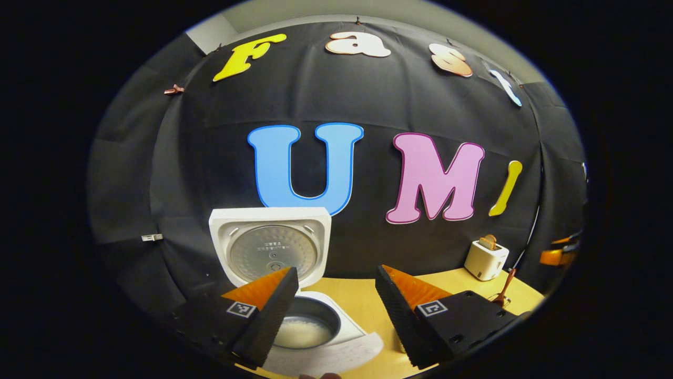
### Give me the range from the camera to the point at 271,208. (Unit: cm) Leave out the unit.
30.6

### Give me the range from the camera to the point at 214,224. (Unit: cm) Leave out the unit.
24.0

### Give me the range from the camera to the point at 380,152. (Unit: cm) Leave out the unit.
45.6

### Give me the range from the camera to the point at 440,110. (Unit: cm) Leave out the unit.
40.9

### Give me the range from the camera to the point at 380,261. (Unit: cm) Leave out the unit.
57.3

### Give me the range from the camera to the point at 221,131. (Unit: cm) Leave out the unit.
44.1

